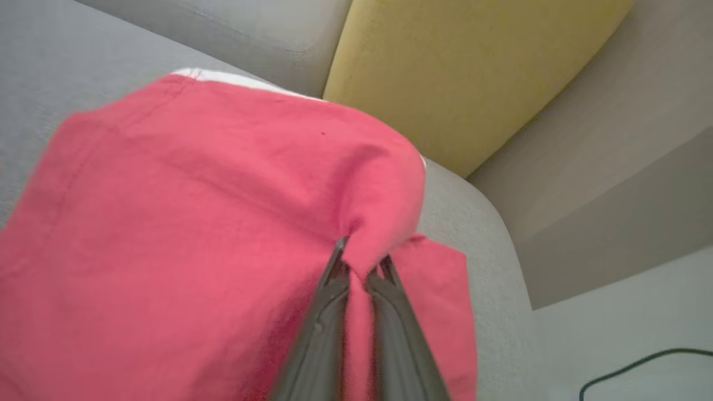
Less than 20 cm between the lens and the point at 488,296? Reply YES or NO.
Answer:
NO
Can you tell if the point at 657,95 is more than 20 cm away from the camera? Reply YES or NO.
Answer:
YES
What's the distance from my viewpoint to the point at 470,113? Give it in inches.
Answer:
15.8 in
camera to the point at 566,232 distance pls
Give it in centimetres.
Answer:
35.8 cm
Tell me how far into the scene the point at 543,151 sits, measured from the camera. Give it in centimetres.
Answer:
40.0 cm
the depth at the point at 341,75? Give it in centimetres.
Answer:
41.0 cm
